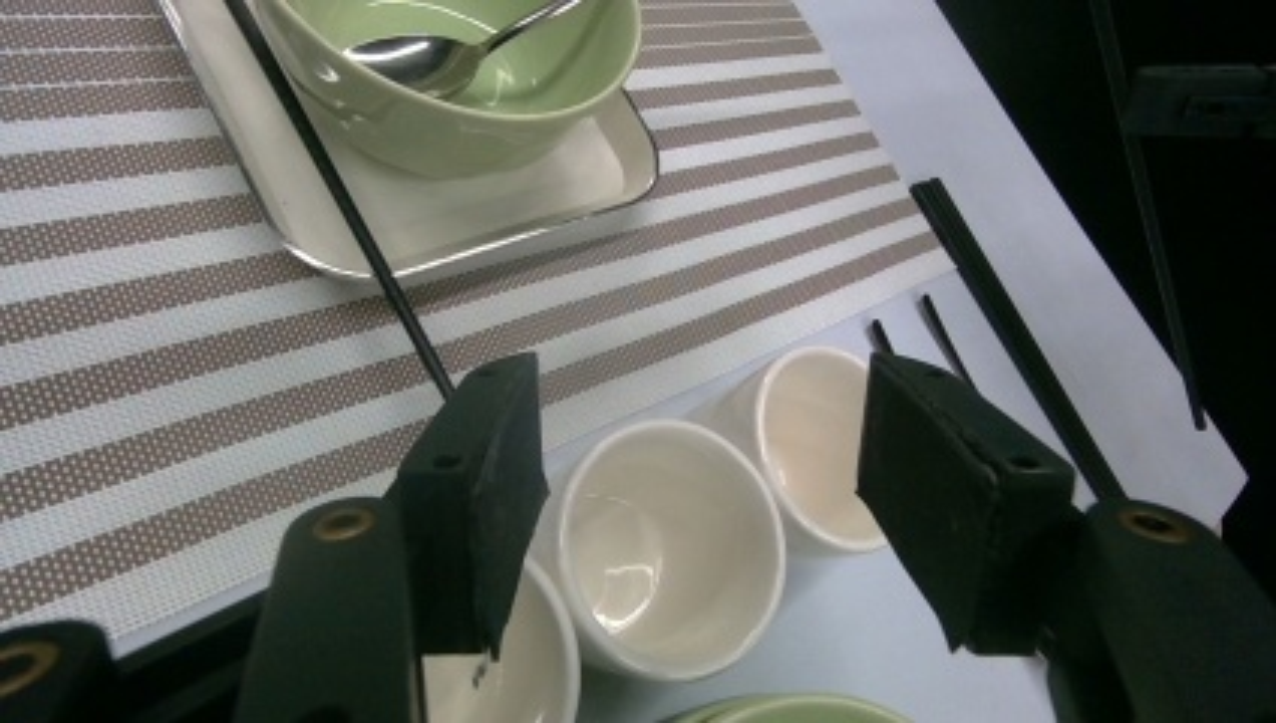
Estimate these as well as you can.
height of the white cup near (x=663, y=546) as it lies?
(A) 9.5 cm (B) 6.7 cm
B
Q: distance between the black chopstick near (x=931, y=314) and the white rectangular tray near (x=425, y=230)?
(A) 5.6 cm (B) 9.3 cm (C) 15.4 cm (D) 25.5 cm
D
